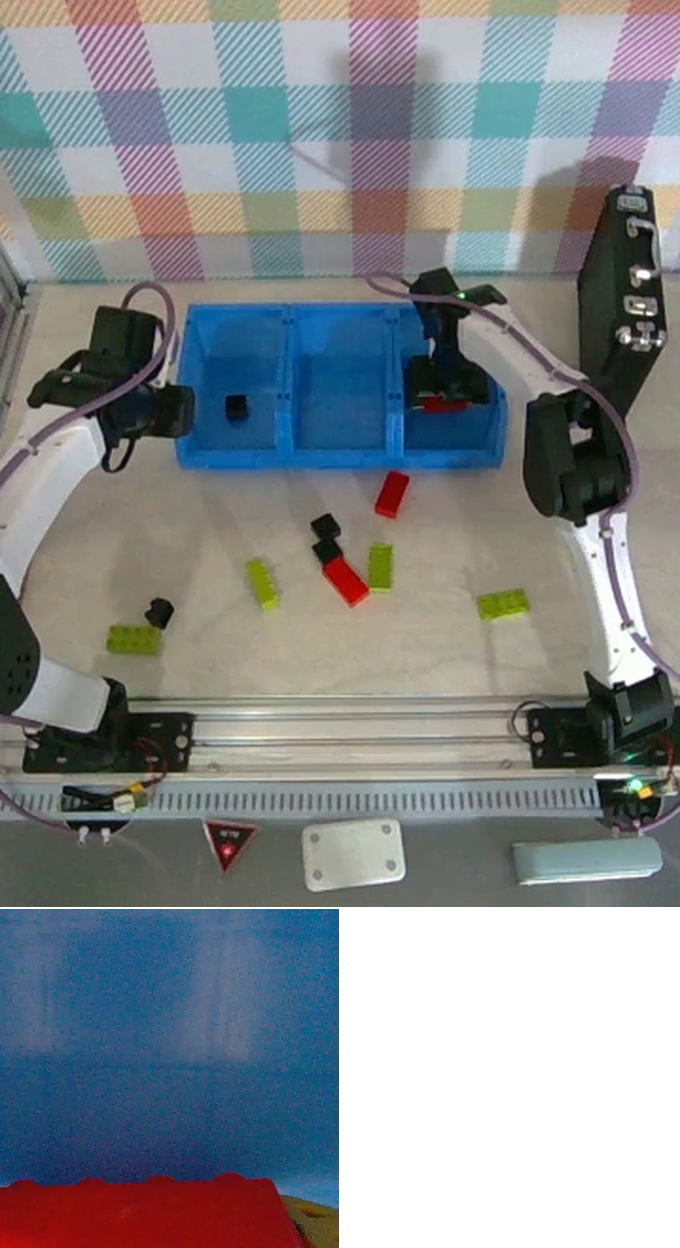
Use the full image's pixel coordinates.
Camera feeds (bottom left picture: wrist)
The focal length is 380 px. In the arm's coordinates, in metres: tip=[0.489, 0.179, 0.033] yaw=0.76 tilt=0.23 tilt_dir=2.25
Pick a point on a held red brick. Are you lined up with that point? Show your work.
Held red brick: at (128, 1232)
Spot straight below the gripper: (129, 1217)
Gap right in the picture ≈ -0.001 m
Gap up in the picture ≈ 0.012 m (as if seen from straight overhead; perspective puts the point's pixel below the landing spot)
Picture right, in the arm's axes = (cos(yaw), sin(yaw)) = (cos(0.76), sin(0.76)) = (0.725, 0.689)
Picture up, in the arm's axes = (-sin(yaw), cos(yaw)) = (-0.689, 0.725)
Move = gap right * picture right + gap up * picture up = -0.001 * (0.725, 0.689) + 0.012 * (-0.689, 0.725) = (-0.009, 0.008) m
New position = tip + move = (0.489, 0.179) + (-0.009, 0.008) = (0.480, 0.187) m
Length of the move = sqrt((-0.009)^2 + 0.008^2) = 0.012 m
Lined up (within 0.02 m)? 0.012 < 0.02, so yes
